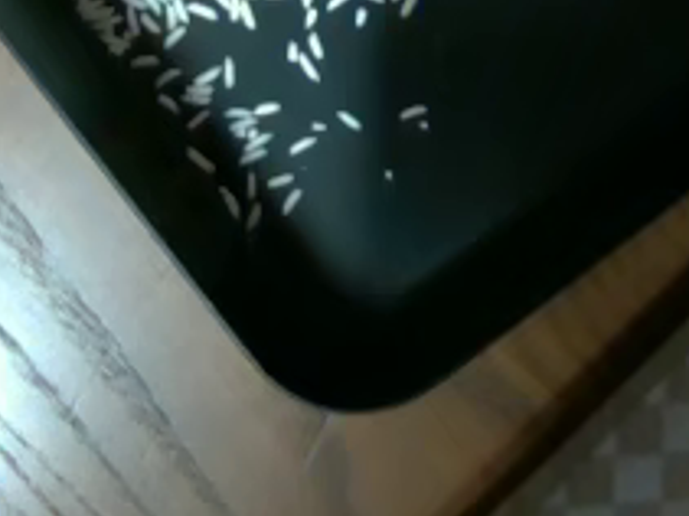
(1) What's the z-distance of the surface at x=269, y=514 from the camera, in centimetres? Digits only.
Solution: 26
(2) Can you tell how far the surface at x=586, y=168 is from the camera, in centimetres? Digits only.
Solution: 25
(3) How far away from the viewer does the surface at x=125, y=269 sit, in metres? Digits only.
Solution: 0.25
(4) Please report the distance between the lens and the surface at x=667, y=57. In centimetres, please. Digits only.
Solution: 25
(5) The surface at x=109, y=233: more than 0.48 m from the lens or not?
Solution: No
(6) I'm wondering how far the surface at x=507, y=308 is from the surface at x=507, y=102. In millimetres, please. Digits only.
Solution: 48
